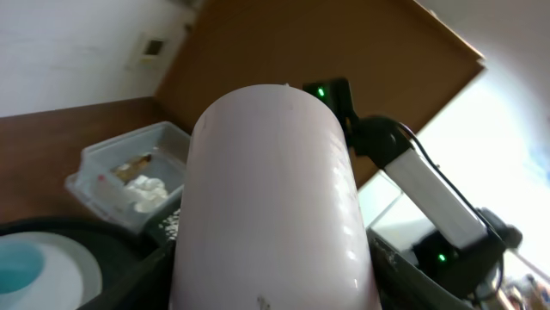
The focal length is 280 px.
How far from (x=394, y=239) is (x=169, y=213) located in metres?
2.576

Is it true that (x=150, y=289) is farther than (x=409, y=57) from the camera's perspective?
No

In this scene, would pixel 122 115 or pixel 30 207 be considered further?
pixel 122 115

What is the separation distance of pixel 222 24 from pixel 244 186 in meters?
1.018

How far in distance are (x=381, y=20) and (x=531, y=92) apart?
6.718ft

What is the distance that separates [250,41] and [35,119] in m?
0.648

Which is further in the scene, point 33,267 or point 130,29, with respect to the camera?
point 130,29

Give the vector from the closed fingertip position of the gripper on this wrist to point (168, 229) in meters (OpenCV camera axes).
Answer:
(-0.250, 0.138, 0.553)

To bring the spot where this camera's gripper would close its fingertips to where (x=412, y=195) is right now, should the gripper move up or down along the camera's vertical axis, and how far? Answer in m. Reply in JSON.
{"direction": "down", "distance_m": 0.026}

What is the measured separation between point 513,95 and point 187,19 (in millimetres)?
2445

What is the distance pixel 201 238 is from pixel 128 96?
1.036 meters

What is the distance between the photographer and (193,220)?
0.267 feet

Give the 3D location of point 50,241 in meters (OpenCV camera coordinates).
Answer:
(-0.380, 0.145, 0.466)

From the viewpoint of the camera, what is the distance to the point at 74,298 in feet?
1.421

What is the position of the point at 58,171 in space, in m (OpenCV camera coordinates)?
(-0.465, 0.035, 0.593)

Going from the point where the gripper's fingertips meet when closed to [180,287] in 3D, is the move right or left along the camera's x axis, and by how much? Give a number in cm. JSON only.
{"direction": "left", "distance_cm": 2.5}

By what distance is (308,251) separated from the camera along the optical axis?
0.071m

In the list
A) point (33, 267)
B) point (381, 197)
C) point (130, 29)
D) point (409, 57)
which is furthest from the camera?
point (381, 197)

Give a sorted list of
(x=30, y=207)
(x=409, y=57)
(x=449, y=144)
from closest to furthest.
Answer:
(x=30, y=207) < (x=409, y=57) < (x=449, y=144)

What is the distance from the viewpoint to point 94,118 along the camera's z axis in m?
0.792

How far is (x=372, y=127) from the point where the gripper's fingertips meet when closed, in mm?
339

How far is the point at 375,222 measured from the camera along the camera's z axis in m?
2.733

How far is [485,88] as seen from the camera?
216.9 cm

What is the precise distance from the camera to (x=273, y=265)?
0.221 ft

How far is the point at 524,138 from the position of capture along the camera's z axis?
2194mm

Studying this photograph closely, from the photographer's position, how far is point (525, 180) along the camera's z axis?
227.7 cm

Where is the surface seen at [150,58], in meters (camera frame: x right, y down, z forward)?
(-0.412, -0.321, 0.916)
